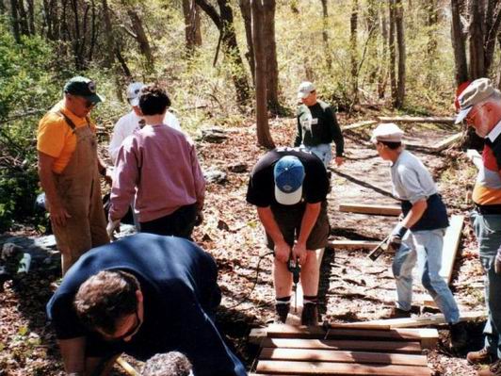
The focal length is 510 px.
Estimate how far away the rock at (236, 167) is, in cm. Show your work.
Edge pixels: (227, 169), (247, 166)
Real size ≈ 37.5 cm
Size in pixels = √((247 − 227)² + (169 − 166)²) = 20 px
Distance = focal length × real size ÷ size in pixels = 510 × 37.5 ÷ 20 = 956.2 cm
